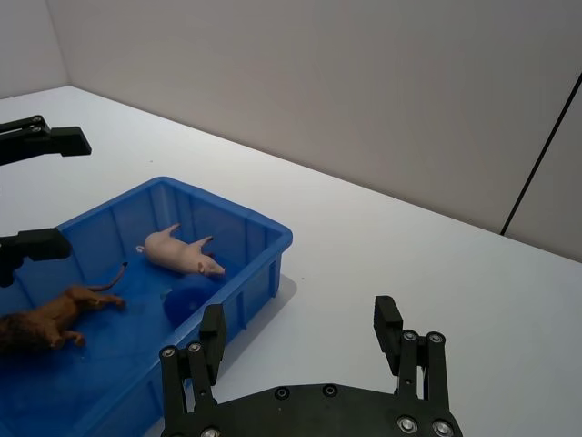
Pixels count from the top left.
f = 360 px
I need to know which is nearer the camera, the spot at (134, 351) or the spot at (374, 278).

spot at (134, 351)

I need to know which is nearer the camera, the spot at (555, 62) or the spot at (20, 209).

spot at (555, 62)

I need to know which is nearer the camera, the spot at (275, 78) or the spot at (75, 360).

spot at (75, 360)

What's the length of the vector from the spot at (20, 209) to the spot at (555, 62)? In centimeters, please. Digits only.

63.6

What's the distance between the spot at (374, 278) and the spot at (75, 360)? In centimeters, please. Digits only.

28.8

Distance, the spot at (134, 351) to the spot at (29, 256)? In centimeters, please. Digits only.

14.9

Compute the depth of the spot at (29, 256) in camera coordinates. In centimeters, please. Digits only.

18.4

